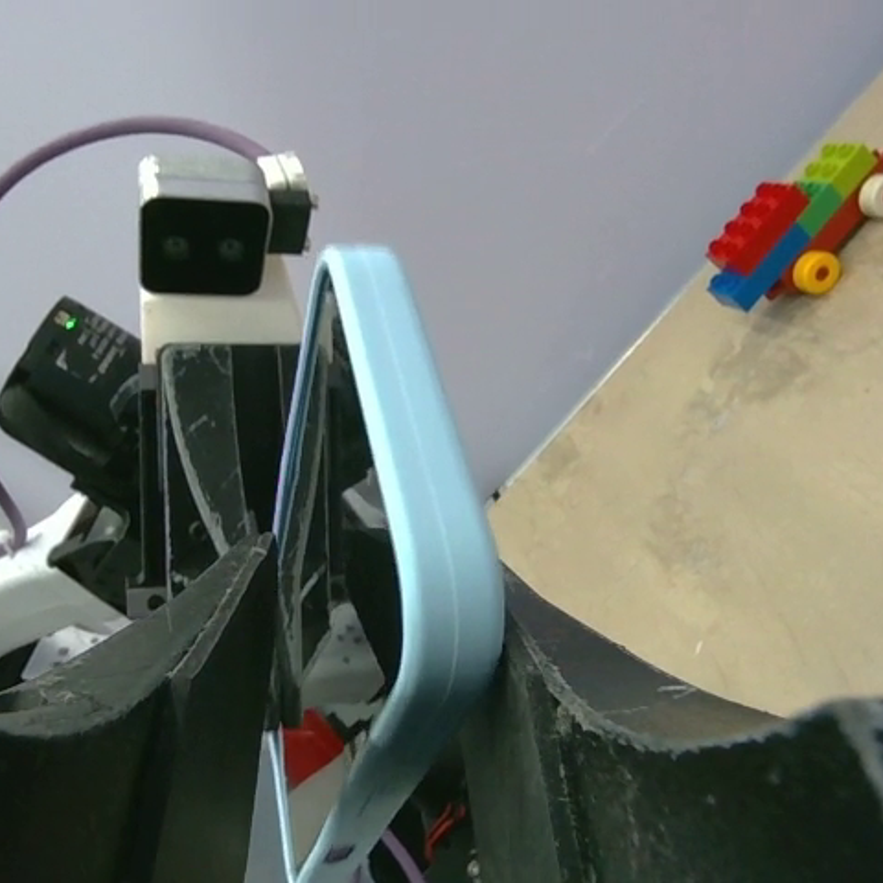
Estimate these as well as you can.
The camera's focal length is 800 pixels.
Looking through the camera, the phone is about 114 millimeters away.
